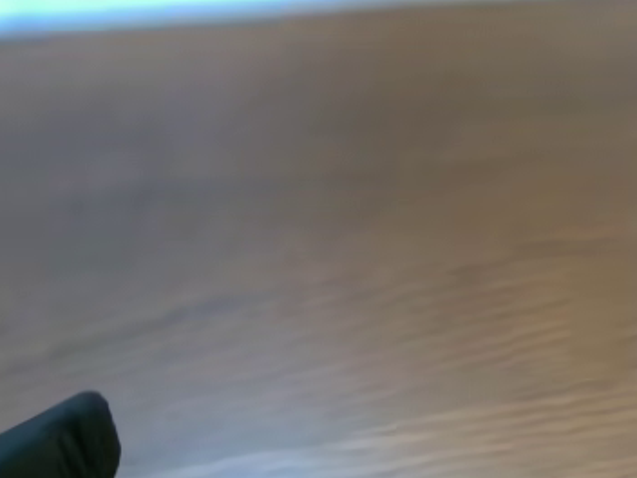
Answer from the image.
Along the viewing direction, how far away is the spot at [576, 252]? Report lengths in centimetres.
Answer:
around 49.9 centimetres
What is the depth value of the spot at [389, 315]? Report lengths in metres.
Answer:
around 0.477 metres
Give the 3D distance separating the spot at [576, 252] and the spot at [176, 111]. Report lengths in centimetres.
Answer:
around 36.8 centimetres
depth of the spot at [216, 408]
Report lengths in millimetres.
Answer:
around 451 millimetres
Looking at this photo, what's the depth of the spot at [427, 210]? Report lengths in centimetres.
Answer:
around 50.6 centimetres
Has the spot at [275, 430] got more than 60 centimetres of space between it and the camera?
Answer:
no
